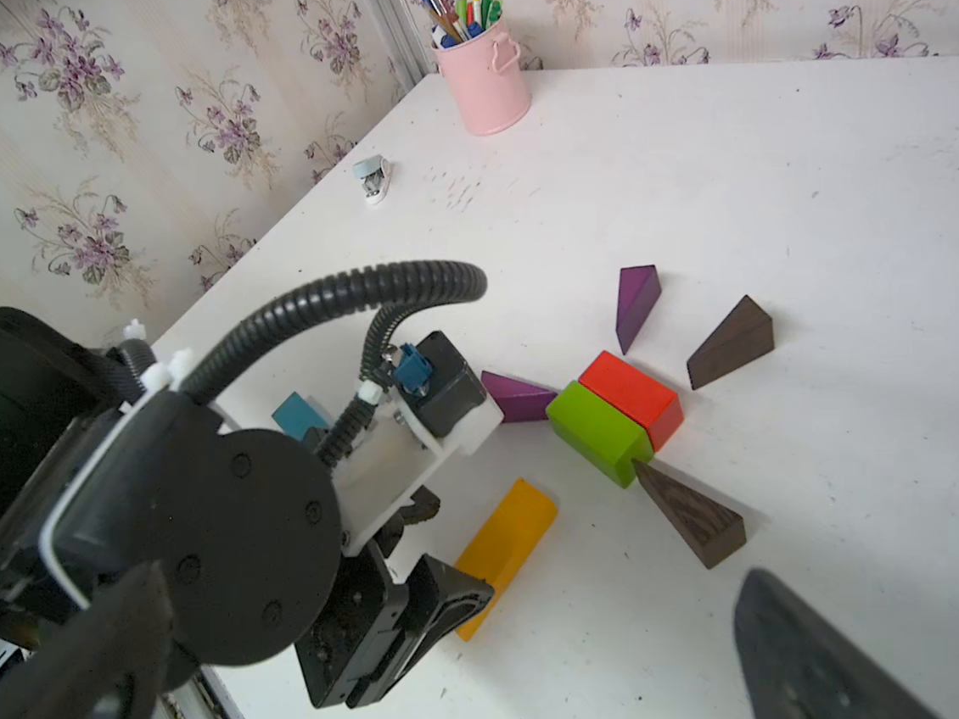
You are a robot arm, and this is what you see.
The yellow block seen at (496, 552) is positioned to the gripper's right.
In the gripper's forward direction, the gap from the tips to the yellow block seen at (496, 552) measures 181 mm.
Relative to the end effector, the green block seen at (610, 439) falls on the right.
To line the gripper up with the red block seen at (638, 397), it needs to move 126 mm right.
Measured along the approach axis, the fingertips are short of the green block seen at (610, 439) by 213 mm.
Relative to the camera, the red block seen at (638, 397) sits at a depth of 366 mm.
